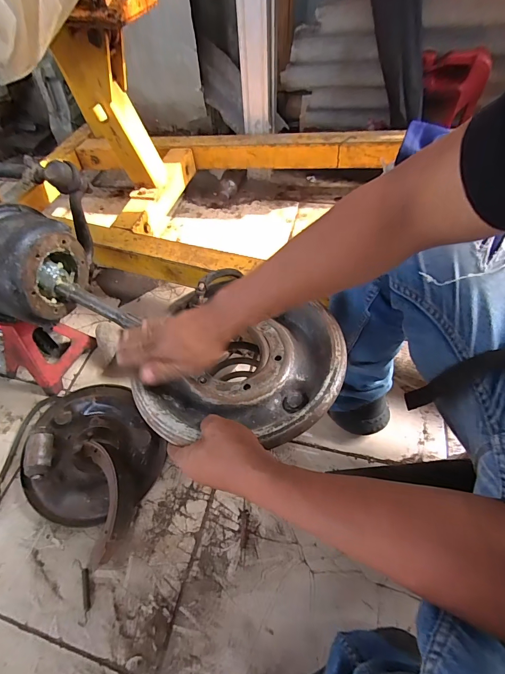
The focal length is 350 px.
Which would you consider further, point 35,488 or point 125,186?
point 125,186

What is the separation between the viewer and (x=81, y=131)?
47.82 inches

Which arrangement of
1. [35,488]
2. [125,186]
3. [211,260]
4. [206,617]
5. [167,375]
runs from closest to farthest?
[167,375], [206,617], [35,488], [211,260], [125,186]

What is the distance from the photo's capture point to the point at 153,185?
3.120 ft

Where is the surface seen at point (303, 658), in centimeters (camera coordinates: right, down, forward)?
(7.0, 46.4, 47.9)

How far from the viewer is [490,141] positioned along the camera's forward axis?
0.238 m

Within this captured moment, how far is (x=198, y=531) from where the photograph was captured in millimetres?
594

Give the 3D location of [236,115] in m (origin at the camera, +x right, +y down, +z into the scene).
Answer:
(-0.071, -0.839, 1.379)

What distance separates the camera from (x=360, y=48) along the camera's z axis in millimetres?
1114

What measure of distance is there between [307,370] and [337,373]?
0.139ft

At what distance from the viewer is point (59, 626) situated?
510 millimetres

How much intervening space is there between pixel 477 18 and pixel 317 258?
1089mm

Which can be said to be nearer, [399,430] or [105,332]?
[399,430]

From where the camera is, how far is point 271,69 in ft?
3.477

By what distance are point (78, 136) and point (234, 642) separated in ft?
4.758

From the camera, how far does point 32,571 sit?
55.6 cm

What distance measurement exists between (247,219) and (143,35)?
66.8 cm

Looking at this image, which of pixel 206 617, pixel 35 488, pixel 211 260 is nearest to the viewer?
pixel 206 617

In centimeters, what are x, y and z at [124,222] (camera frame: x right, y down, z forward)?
(-33.1, -28.5, 88.2)

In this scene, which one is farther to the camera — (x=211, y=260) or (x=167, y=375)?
(x=211, y=260)

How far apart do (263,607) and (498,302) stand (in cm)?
53.5

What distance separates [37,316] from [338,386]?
476mm

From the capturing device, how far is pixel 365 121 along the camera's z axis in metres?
1.333
